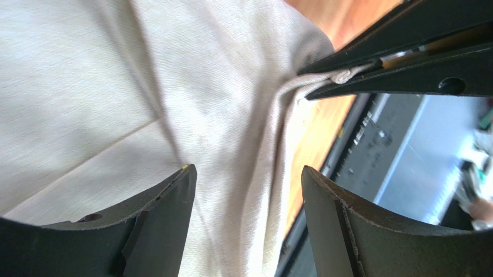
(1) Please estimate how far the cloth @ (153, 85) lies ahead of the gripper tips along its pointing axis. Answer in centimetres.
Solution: 2.9
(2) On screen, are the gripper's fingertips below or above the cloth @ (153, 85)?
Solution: below
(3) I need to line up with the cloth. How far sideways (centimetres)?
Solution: left by 5.2
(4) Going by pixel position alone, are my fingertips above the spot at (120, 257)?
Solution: yes
